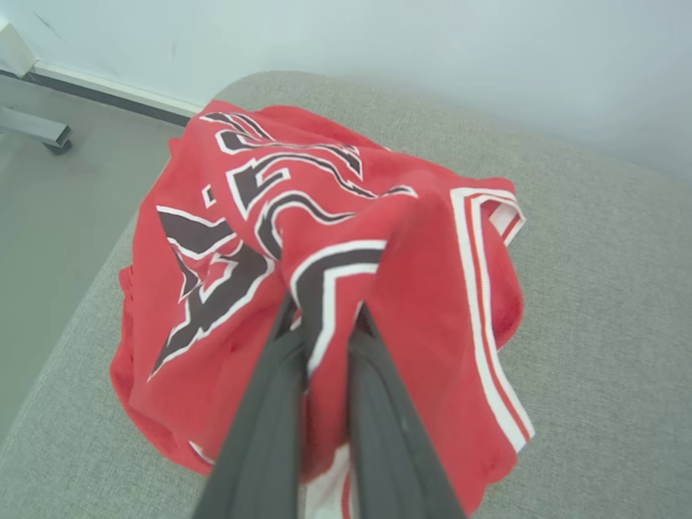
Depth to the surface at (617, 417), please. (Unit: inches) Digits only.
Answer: 9.1
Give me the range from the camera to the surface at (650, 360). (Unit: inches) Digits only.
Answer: 9.8
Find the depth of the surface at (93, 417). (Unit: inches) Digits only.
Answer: 8.0
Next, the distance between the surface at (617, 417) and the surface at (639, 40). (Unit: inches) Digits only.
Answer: 14.4
